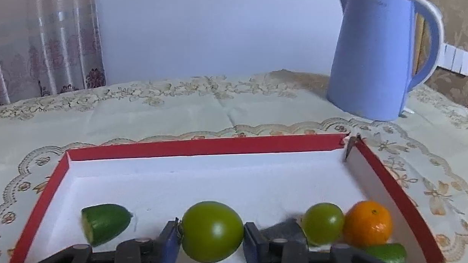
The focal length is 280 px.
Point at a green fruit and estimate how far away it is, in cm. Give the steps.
Position in the image: (212, 227)
Edges: (210, 201), (214, 262)
Size in the image = sqrt((214 - 210)**2 + (262 - 201)**2) = 61 px
True size ~ 3.2 cm
Depth = focal length * true size / size in the image = 280 * 3.2 / 61 = 14.7 cm
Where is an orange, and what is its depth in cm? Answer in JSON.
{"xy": [368, 224], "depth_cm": 18.5}
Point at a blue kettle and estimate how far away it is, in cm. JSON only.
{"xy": [372, 80], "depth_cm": 39.8}
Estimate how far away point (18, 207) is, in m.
0.24
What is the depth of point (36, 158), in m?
0.31
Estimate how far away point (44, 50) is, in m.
0.87
